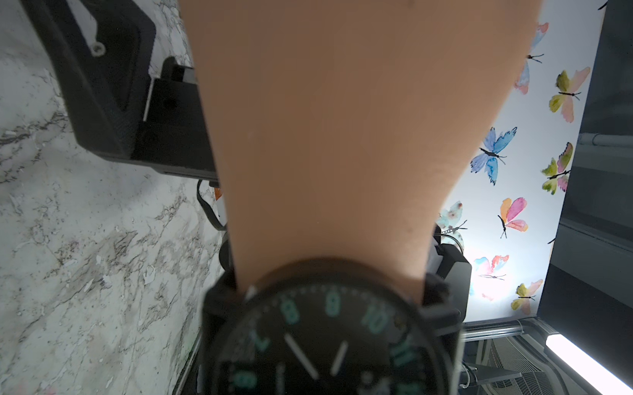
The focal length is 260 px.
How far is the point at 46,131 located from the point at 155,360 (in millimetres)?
275

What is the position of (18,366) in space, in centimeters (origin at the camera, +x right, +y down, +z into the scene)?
(-18.9, 10.0, 15.6)

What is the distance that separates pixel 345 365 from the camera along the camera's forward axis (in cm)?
5.7

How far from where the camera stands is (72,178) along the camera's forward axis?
0.21 meters

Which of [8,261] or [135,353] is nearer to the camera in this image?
[8,261]

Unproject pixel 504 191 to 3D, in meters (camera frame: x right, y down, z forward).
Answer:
(0.537, -0.015, 0.746)

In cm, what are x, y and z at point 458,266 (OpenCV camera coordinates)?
(15.3, 7.0, 27.8)

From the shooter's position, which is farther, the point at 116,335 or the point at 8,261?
the point at 116,335

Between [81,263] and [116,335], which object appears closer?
[81,263]

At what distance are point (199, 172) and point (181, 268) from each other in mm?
350

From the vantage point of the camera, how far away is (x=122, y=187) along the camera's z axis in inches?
10.74

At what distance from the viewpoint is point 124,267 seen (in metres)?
0.27

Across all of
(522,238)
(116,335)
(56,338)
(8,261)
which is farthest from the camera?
(522,238)

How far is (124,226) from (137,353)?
13.6cm

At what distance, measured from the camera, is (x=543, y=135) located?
727 millimetres

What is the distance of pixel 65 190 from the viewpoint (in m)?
0.20

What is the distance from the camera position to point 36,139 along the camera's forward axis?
17.8cm

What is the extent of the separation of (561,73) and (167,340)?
104.2 centimetres

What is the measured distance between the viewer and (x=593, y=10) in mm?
668

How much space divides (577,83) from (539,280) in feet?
1.82

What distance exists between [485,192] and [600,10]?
49.1 centimetres

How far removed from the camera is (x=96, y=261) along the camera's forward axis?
0.750 ft

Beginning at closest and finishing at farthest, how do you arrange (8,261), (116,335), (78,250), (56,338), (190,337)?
(8,261), (56,338), (78,250), (116,335), (190,337)
